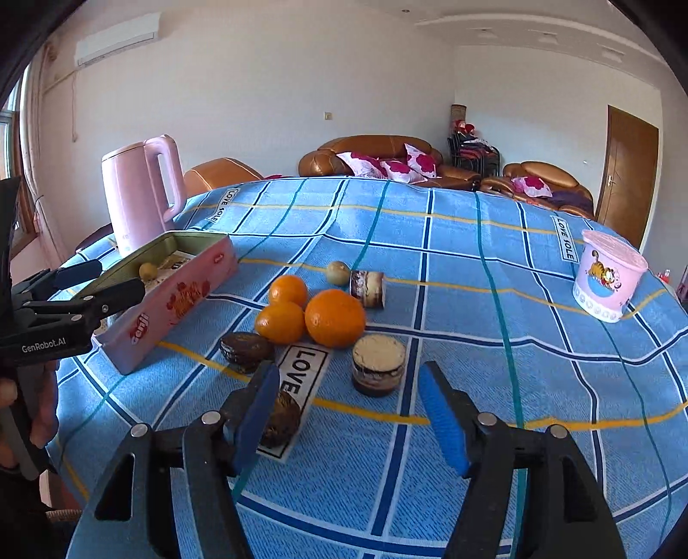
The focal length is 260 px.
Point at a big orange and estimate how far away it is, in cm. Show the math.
Position in the image: (335, 317)
Opposite edges: (305, 318), (365, 318)
Size in the image = 365 - 305 = 60 px
Real size ≈ 4.4 cm
Depth = focal length * real size / size in the image = 260 * 4.4 / 60 = 19.1 cm
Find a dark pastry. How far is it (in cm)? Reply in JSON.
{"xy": [285, 418], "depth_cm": 13.4}
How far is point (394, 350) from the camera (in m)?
0.161
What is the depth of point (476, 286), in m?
0.260
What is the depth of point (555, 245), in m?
0.302
